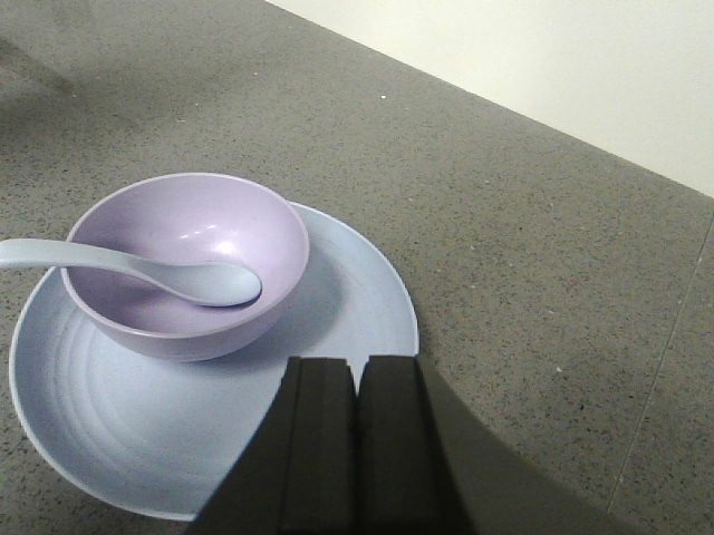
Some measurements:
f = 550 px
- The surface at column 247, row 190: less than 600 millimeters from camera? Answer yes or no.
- Yes.
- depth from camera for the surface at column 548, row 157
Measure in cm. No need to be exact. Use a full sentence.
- The depth of the surface at column 548, row 157 is 55 centimeters.
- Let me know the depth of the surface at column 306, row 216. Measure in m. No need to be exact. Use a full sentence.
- The surface at column 306, row 216 sits 0.39 meters from the camera.
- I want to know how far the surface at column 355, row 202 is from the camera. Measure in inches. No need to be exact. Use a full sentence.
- In this image, the depth of the surface at column 355, row 202 is roughly 18 inches.
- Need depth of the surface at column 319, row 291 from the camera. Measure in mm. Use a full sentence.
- The distance between the lens and the surface at column 319, row 291 is 368 millimeters.
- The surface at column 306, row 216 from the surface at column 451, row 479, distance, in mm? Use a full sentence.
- A string stretched from the surface at column 306, row 216 to the surface at column 451, row 479 would measure 326 millimeters.
